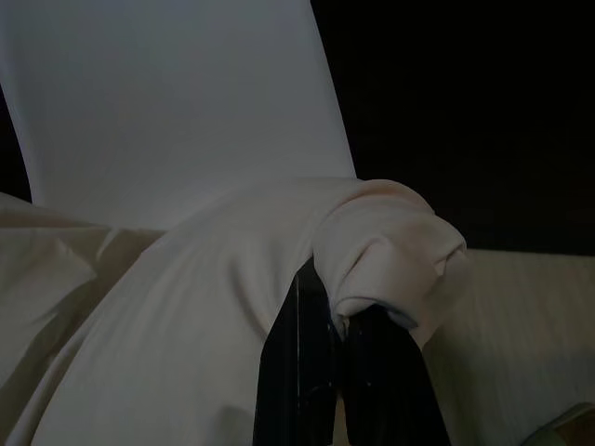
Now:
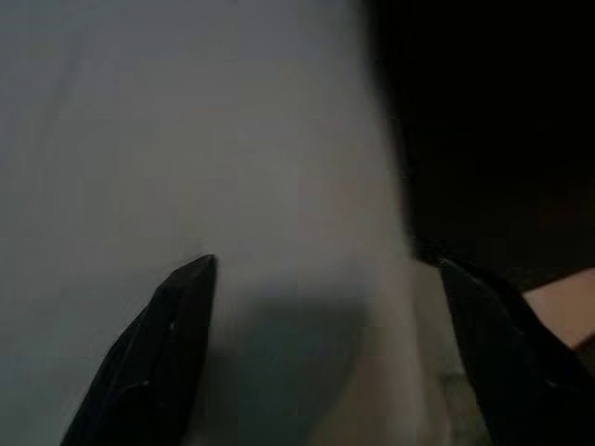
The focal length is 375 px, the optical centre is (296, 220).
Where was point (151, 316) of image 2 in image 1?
on the gripper
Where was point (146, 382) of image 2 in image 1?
on the gripper
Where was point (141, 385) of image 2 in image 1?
on the gripper
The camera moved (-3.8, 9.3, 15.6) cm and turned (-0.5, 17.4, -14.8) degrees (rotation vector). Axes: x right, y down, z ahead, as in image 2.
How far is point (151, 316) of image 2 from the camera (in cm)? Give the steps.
Match in image 1: it moves with the camera, so can't triangulate
Depth ~ 7.7 cm
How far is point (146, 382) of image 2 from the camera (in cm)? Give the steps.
Match in image 1: it moves with the camera, so can't triangulate
Depth ~ 6.5 cm
